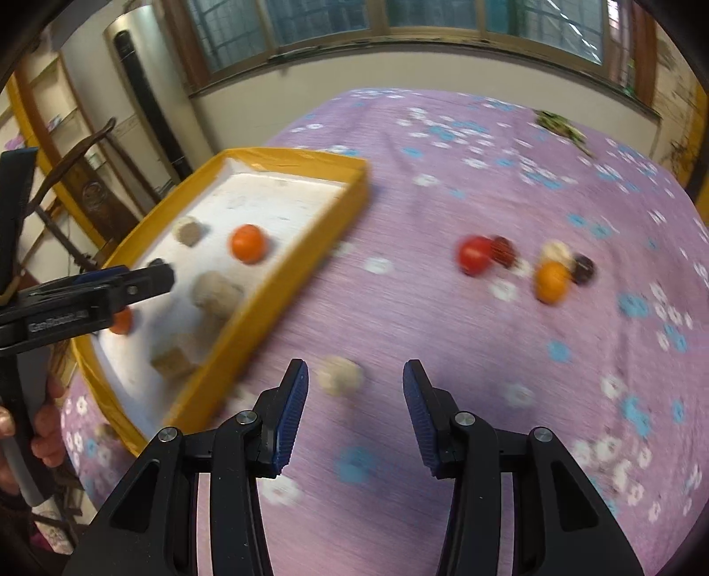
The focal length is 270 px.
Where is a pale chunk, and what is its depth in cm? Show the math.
Location: (340, 376)
Edge pixels: (328, 394), (348, 359)
Apparent size = √((348 - 328)² + (394 - 359)²) = 40 px
Actual size ≈ 2.4 cm
Depth = focal length × actual size / apparent size = 270 × 2.4 / 40 = 16.2 cm
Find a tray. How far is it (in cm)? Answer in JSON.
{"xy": [282, 274], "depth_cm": 18.2}
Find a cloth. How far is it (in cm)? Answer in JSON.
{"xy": [442, 337], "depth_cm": 17.2}
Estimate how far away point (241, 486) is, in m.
0.049
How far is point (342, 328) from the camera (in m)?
0.189
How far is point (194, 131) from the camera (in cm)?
136.0
